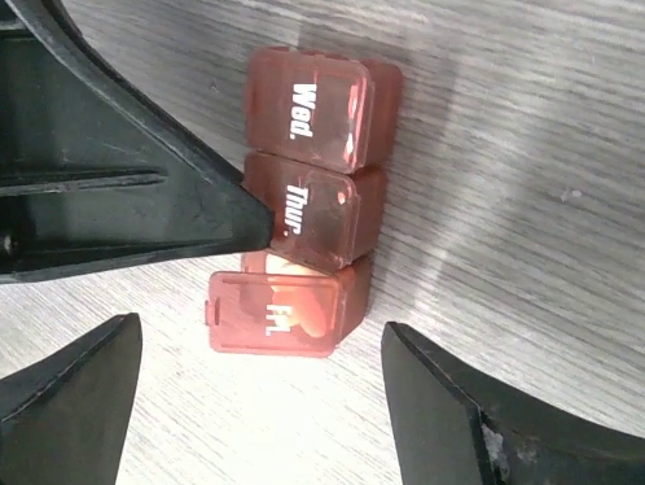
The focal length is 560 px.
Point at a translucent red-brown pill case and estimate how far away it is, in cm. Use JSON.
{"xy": [310, 214], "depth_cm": 15.8}
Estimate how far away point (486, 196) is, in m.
0.150
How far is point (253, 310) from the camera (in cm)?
16.6
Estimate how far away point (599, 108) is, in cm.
12.8
